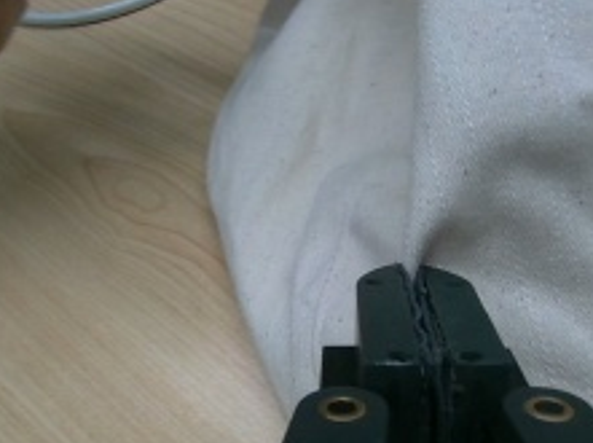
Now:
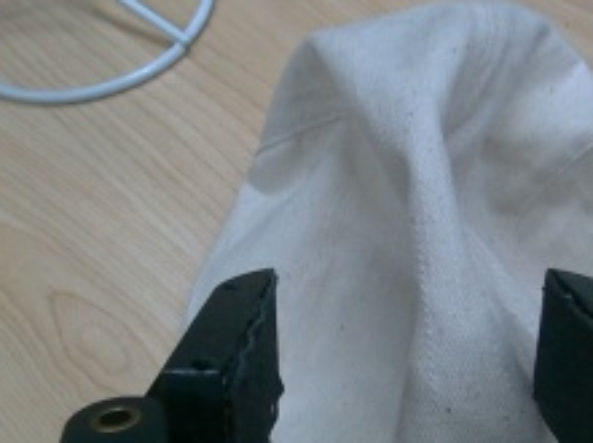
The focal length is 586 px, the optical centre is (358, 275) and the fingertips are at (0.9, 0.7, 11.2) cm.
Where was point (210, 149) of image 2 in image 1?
[228, 36]
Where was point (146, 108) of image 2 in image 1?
[167, 16]
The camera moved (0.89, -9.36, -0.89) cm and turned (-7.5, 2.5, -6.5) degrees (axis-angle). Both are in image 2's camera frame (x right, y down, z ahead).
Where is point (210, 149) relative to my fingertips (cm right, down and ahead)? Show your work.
Same point in image 1: (228, 36)
Lens distortion: small
Corrected for the turn = (228, 36) rotated by (7.5, -2.5, 6.5) degrees = (226, -78)
Shift in y = -78 - 149 = -227 px
Pixels from centre = -78 - 275 = -353 px
Depth = (focal length * move down - pixels from centre * move ahead) / shift = (586 * (-9.36) - (-353) * (-0.89)) / (-227) = (-5484.96 - 314.17) / (-227) = -5799.13 / (-227) = 25.5 cm
Right of the camera = (x - centre x) * depth / focal length = (210 - 358) * 25.5 / 586 = -6.4 cm
Down from the camera = (y - centre y) * depth / focal length = (149 - 275) * 25.5 / 586 = -5.5 cm
From the fingertips = (right, down, depth) - fingertips = (-6.4, -5.5, 25.5) - (0.9, 0.7, 11.2) = (-7.3, -6.2, 14.3) cm
If I closed now, would that point be between the fingertips? no
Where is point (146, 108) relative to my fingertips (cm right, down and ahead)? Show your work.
Same point in image 1: (167, 16)
Lens distortion: small
Corrected for the turn = (167, 16) rotated by (7.5, -2.5, 6.5) degrees = (161, -111)
Shift in y = -111 - 108 = -219 px
Pixels from centre = -111 - 275 = -386 px
Depth = (focal length * move down - pixels from centre * move ahead) / shift = (586 * (-9.36) - (-386) * (-0.89)) / (-219) = (-5484.96 - 343.54) / (-219) = -5828.5 / (-219) = 26.6 cm
Right of the camera = (x - centre x) * depth / focal length = (146 - 358) * 26.6 / 586 = -9.6 cm
Down from the camera = (y - centre y) * depth / focal length = (108 - 275) * 26.6 / 586 = -7.6 cm
From the fingertips = (right, down, depth) - fingertips = (-9.6, -7.6, 26.6) - (0.9, 0.7, 11.2) = (-10.5, -8.3, 15.4) cm
If I closed now, would that point be between the fingertips? no
